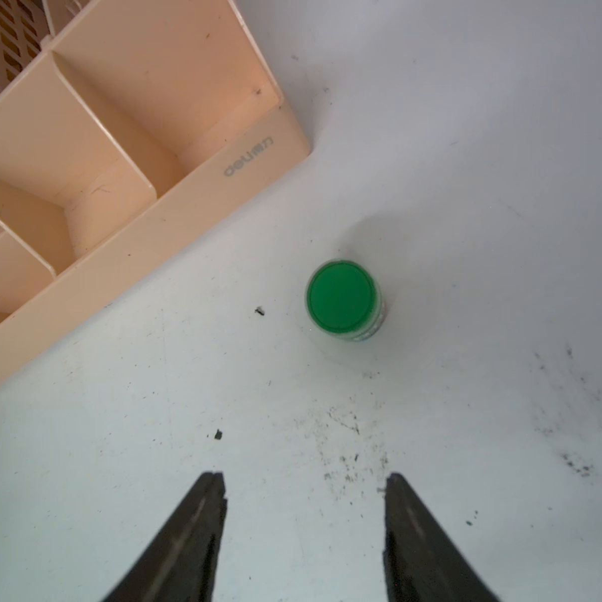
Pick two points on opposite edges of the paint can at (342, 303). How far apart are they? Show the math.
Physical span ~ 3.1 cm
Edge pixels: (318, 328), (371, 275)
Span in the image = sqrt((371 - 318)**2 + (328 - 275)**2) = 75 px
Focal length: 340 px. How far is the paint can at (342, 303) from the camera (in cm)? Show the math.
Depth = focal length * physical span / span in the image = 340 * 3.1 / 75 = 14.1 cm
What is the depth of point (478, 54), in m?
0.180
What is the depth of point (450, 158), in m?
0.175
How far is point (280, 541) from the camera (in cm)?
17.2
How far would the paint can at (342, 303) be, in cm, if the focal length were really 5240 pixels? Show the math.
Depth = focal length * physical span / span in the image = 5240 * 3.1 / 75 = 216.6 cm
